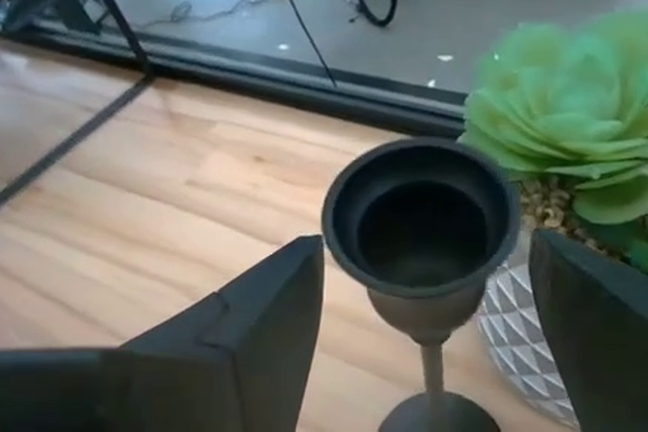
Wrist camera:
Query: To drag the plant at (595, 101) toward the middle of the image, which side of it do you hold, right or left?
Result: left
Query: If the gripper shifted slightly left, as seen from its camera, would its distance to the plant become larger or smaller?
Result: larger
